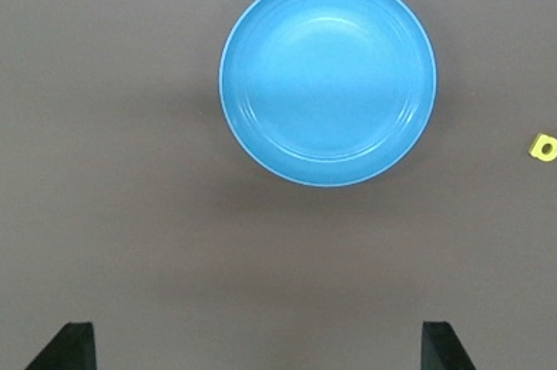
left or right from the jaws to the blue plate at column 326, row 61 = right
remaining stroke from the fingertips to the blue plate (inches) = 14.2
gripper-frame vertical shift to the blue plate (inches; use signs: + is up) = 3.6
